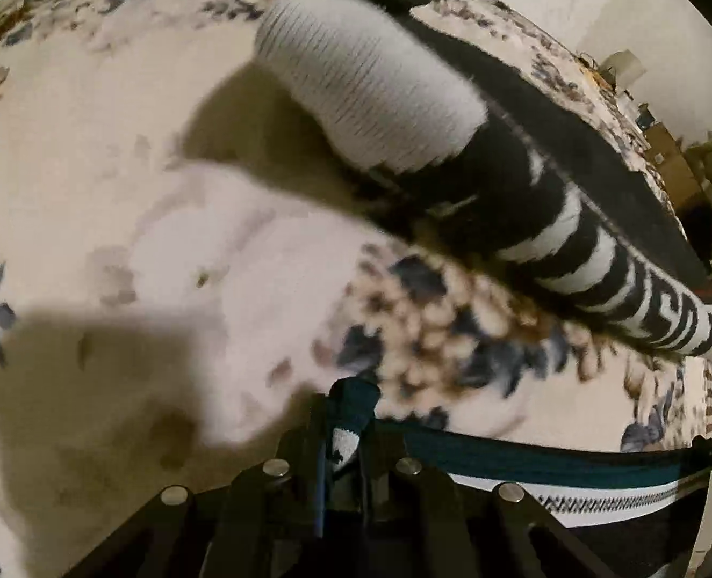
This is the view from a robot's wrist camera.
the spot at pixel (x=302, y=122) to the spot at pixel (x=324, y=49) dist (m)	0.08
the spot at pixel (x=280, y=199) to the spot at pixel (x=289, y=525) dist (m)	0.12
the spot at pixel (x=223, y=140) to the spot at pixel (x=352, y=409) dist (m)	0.13
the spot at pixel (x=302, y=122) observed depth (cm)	16
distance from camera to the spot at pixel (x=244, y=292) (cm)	12
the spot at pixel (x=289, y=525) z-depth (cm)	6
